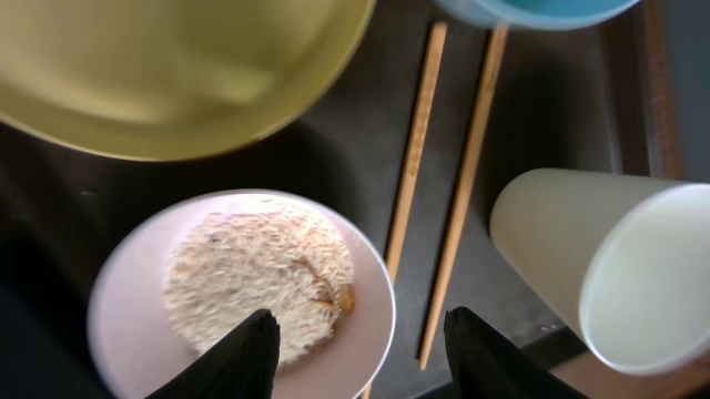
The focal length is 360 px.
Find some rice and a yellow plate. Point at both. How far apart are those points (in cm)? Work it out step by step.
Rice: at (262, 259), depth ~ 18.4 cm
Yellow plate: at (144, 79), depth ~ 15.6 cm
Offset in the image plane ~ 9.4 cm
Depth offset = 18.4 - 15.6 = 2.8 cm
Total distance = sqrt(offset in the image plane**2 + depth offset**2) = sqrt(9.4**2 + 2.8**2) = 9.8 cm
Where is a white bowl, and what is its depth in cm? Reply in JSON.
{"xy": [141, 354], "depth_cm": 15.6}
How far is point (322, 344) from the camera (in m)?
0.192
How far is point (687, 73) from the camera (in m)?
0.198
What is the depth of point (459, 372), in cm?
8.5
